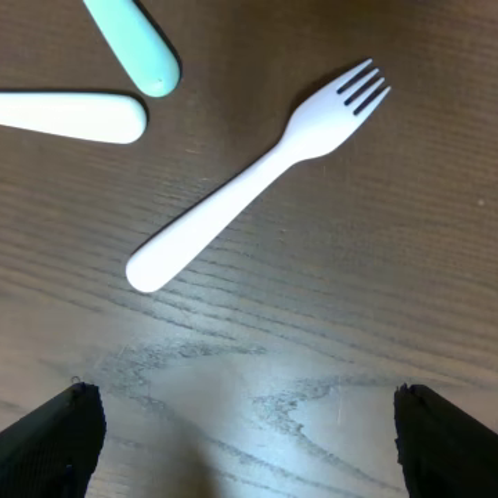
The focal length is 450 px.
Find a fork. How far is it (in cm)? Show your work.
Pixel: (331, 115)
Edge pixels: (136, 288), (377, 74)
Size in the image = √((377 - 136)² + (288 - 74)²) = 322 px
True size ≈ 15.9 cm
Distance = focal length · true size / size in the image = 450 · 15.9 / 322 = 22.2 cm
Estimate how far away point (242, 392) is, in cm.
25.1
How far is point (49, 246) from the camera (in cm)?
23.5
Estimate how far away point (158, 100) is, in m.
0.216
